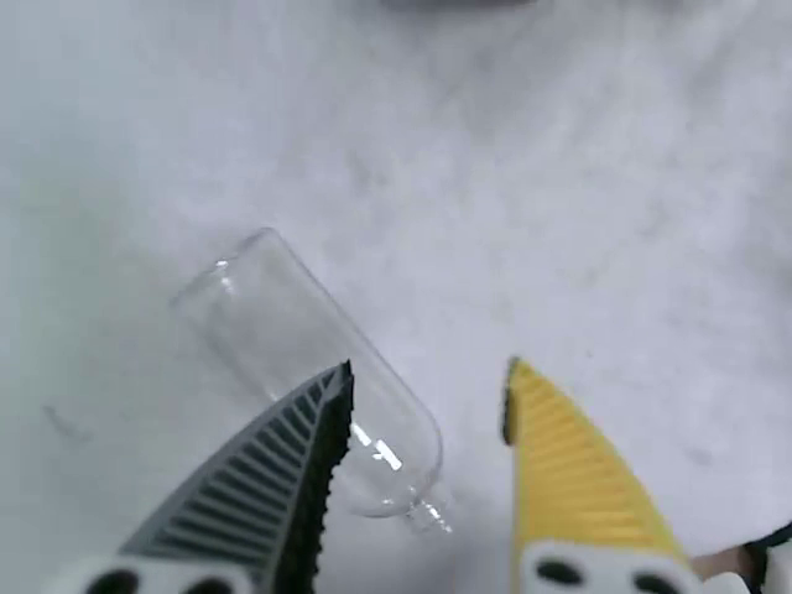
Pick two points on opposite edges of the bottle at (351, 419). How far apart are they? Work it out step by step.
Physical size ≈ 13.0 cm
Opposite edges: (216, 261), (449, 532)
Size in the image = √((449 - 216)² + (532 - 261)²) = 357 px
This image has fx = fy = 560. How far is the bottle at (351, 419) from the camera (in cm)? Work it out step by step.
Distance = focal length × physical size / size in the image = 560 × 13.0 / 357 = 20.4 cm
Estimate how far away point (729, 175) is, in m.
0.164
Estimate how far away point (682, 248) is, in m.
0.169
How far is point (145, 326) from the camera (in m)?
0.212
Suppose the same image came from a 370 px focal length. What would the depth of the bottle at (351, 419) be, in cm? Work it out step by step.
Distance = focal length × physical size / size in the image = 370 × 13.0 / 357 = 13.5 cm
